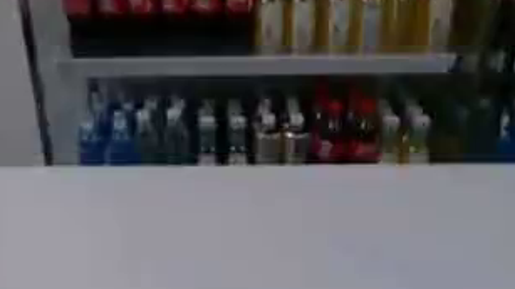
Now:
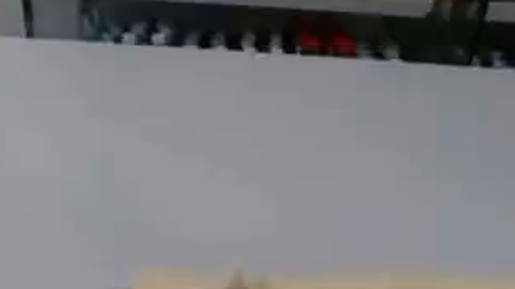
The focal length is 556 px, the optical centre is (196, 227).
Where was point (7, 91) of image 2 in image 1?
[48, 253]
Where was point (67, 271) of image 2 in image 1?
out of view
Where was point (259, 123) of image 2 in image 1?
[346, 278]
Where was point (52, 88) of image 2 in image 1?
[98, 242]
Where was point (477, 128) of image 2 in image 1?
out of view
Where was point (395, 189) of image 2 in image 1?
out of view
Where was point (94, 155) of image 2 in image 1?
out of view
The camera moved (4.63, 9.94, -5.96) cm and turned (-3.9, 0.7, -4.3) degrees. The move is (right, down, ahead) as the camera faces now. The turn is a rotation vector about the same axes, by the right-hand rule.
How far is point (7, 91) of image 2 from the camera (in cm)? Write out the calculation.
In image 1: (48, 253)
Lens distortion: small
Without the rotation = (48, 253) rotated by (3.9, -0.7, 4.3) degrees = (41, 204)
Shift in y = 204 - 91 = 113 px
Pixels from centre = 204 - 227 = -23 px
Depth = (focal length × move down - pixels from centre × move ahead) / shift = (556 × 9.94 - (-23) × (-5.96)) / 113 = (5526.64 - 137.08) / 113 = 5389.56 / 113 = 47.7 cm
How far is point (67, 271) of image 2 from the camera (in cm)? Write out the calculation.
In image 1: out of view, so can't triangulate
Depth by eye ≈ 27.8 cm
